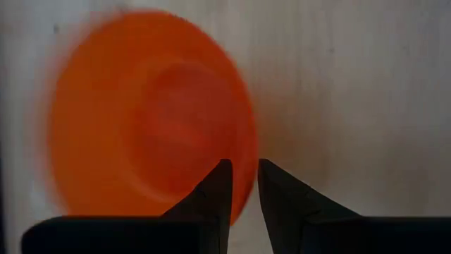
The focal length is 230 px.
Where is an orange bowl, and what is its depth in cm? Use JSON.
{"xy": [151, 113], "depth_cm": 15.1}
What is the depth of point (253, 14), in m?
0.133
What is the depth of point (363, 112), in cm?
11.7
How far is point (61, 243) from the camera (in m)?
0.036
